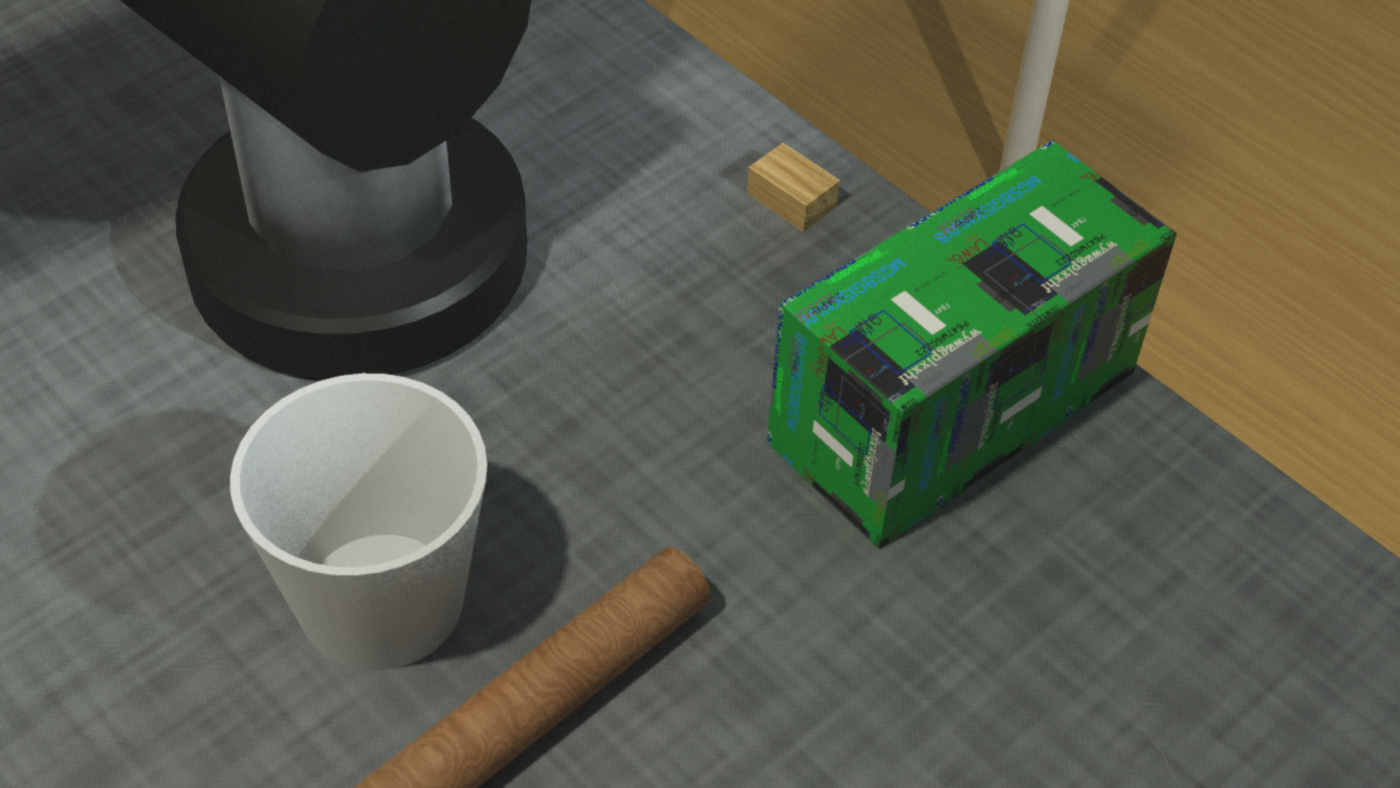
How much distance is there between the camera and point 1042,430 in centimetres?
74.9

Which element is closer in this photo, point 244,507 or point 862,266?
point 244,507

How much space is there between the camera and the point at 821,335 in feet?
2.214

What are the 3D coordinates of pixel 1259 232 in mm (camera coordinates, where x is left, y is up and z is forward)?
(-509, 147, 1761)

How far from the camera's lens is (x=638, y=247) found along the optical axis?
2.664ft

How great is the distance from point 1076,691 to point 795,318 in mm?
164

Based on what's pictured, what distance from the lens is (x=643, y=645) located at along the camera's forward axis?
2.192ft

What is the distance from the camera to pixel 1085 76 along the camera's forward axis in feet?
6.207

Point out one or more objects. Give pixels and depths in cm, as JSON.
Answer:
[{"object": "box", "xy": [963, 339], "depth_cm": 67.6}]

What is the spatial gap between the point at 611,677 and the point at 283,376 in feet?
0.639

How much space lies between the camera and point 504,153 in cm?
79.6

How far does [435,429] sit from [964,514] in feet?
0.665

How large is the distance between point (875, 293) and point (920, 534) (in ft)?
0.315

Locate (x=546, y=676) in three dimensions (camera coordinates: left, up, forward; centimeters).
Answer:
(5.1, -9.4, 64.8)

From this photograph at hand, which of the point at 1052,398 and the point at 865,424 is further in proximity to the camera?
the point at 1052,398

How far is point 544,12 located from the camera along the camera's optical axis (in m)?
0.908

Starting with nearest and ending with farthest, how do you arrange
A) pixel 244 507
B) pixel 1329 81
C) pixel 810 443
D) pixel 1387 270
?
pixel 244 507 < pixel 810 443 < pixel 1387 270 < pixel 1329 81

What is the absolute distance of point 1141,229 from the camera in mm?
713
